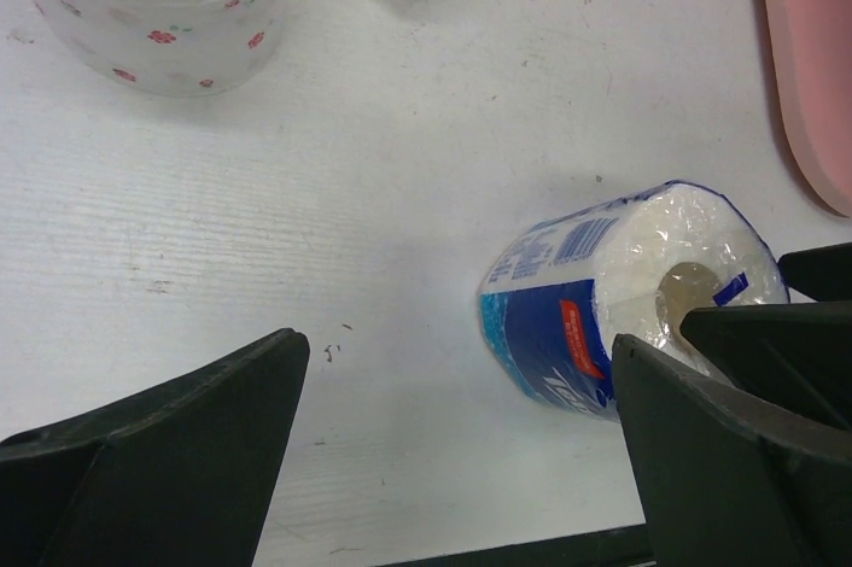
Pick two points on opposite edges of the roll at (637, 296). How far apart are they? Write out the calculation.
Real size: about 14.1 cm
Edge pixels: (496, 355), (766, 244)
Apparent size = sqrt((766 - 496)^2 + (355 - 244)^2) = 292 px
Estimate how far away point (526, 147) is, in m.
0.320
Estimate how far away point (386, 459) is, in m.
0.272
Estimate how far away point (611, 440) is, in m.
0.328
